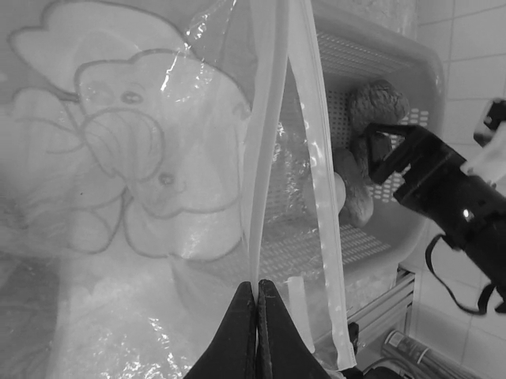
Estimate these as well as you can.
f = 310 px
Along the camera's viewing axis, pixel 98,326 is twelve inches out.
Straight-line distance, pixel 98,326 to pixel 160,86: ten inches.
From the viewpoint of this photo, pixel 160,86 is twelve inches away.
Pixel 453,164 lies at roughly eleven inches from the camera.
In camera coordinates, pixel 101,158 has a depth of eleven inches.
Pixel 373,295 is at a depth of twenty-three inches.
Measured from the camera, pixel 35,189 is ten inches away.
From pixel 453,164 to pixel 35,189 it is fourteen inches.
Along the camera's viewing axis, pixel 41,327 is eleven inches out.
